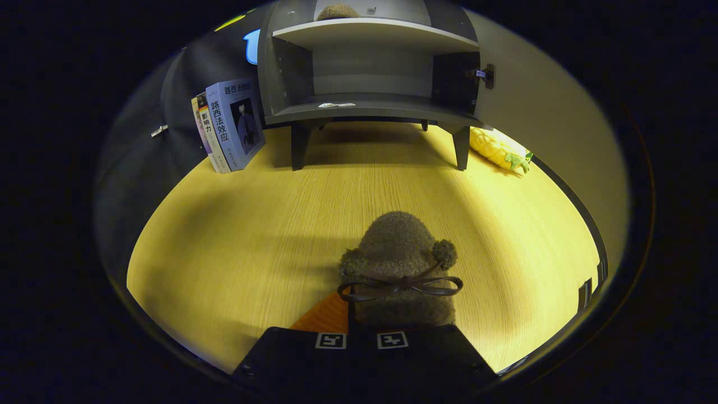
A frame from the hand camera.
(1) Let me know the depth of the spot at pixel 231,111. Tell me briefly.
Solution: Looks like 25.0 cm.
(2) Does this frame include the wooden table? True or false?
Solution: true
